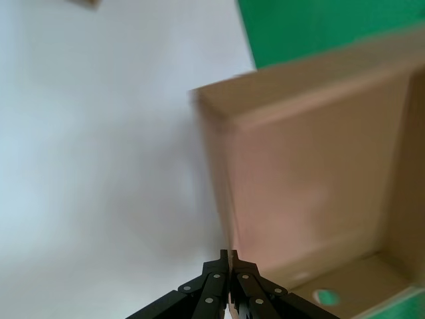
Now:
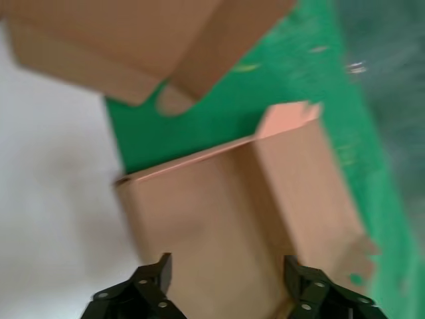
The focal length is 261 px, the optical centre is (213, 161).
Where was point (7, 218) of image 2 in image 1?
[163, 38]
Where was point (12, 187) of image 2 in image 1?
[165, 17]
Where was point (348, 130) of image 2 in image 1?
out of view
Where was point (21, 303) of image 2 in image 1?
[173, 98]
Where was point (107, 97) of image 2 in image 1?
out of view
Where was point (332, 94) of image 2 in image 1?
out of view
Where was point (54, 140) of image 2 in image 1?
out of view
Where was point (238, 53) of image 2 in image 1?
out of view
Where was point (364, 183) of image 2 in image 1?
out of view
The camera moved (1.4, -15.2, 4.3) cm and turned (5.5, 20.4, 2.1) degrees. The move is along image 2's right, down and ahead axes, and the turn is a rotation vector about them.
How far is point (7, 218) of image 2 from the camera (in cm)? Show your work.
Same point in image 1: (163, 38)
Lens distortion: small
Corrected for the turn = (163, 38) rotated by (-5.5, -20.4, -2.1) degrees = (55, 56)
Parallax in y = 56 - 218 = -162 px
Pixels from centre = 56 - 161 = -105 px
Depth = (focal length · move down - pixels from centre · move ahead) / parallax = (261 · (-15.2) - (-105) · 4.3) / (-162) = (-3967.2 - (-451.5)) / (-162) = -3515.7 / (-162) = 21.7 cm
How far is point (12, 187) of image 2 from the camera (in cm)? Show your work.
Same point in image 1: (165, 17)
Lens distortion: small
Corrected for the turn = (165, 17) rotated by (-5.5, -20.4, -2.1) degrees = (57, 34)
Parallax in y = 34 - 187 = -153 px
Pixels from centre = 34 - 161 = -127 px
Depth = (focal length · move down - pixels from centre · move ahead) / parallax = (261 · (-15.2) - (-127) · 4.3) / (-153) = (-3967.2 - (-546.1)) / (-153) = -3421.1 / (-153) = 22.4 cm
